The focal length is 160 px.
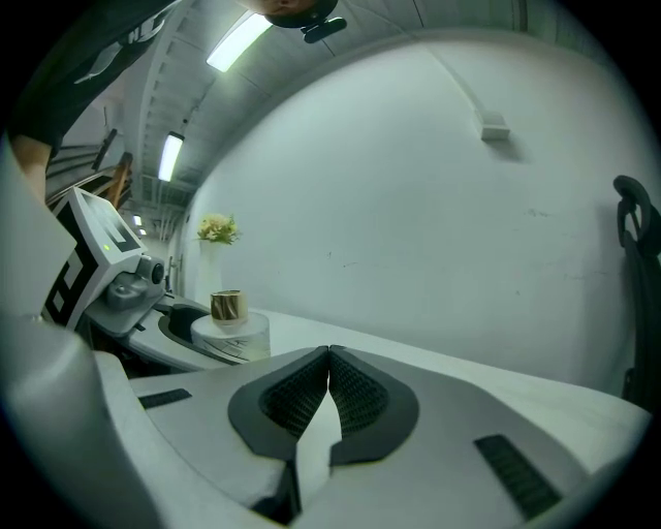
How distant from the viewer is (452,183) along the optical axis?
0.31 m

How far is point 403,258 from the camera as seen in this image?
36.6cm

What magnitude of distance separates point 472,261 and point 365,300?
27.8cm

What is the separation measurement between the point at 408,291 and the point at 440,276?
8.3cm

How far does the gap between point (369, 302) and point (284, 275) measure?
13.19 inches

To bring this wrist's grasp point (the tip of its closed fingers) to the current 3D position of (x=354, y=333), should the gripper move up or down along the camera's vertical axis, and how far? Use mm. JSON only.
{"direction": "down", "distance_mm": 127}

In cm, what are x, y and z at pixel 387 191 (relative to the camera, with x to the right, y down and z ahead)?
(15.9, -20.4, 39.8)

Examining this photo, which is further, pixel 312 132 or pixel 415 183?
pixel 312 132

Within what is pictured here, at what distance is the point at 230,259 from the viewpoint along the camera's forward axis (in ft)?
2.77

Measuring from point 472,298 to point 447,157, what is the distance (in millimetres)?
362

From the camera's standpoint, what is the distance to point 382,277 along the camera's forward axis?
0.39 meters

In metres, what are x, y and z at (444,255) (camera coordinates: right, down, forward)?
(0.262, -0.021, 0.314)

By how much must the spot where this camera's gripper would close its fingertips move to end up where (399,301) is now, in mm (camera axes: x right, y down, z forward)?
(176, 36, 256)

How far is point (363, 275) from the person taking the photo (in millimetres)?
419

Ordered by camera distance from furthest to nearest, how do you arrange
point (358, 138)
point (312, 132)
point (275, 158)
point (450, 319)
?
point (275, 158) > point (312, 132) > point (358, 138) > point (450, 319)

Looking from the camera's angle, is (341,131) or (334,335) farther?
(341,131)

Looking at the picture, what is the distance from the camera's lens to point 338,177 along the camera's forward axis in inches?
19.30

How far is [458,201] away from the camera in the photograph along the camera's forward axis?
300 mm

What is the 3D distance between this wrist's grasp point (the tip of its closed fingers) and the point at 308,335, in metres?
0.30

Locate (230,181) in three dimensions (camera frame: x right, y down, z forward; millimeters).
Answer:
(-770, -647, 1008)

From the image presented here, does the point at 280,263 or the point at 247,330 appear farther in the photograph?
the point at 280,263

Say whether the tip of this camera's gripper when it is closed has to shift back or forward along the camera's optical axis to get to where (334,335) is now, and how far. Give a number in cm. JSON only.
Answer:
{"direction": "forward", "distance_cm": 27.4}

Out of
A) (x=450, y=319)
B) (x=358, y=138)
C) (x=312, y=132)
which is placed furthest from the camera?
(x=312, y=132)

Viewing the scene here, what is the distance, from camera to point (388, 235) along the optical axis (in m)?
0.39

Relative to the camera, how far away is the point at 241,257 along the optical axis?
0.77 meters

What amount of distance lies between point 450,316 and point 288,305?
50.3 centimetres

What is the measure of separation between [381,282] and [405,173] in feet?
1.02
